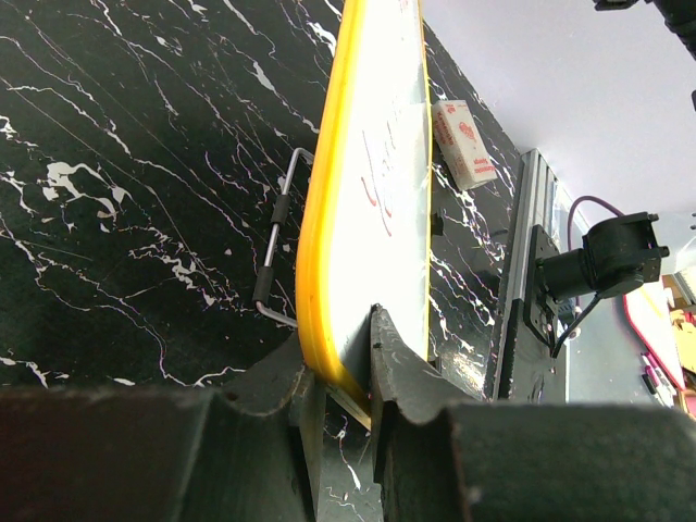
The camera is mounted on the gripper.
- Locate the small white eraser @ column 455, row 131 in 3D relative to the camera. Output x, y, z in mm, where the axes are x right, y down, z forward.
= (131, -166, 525)
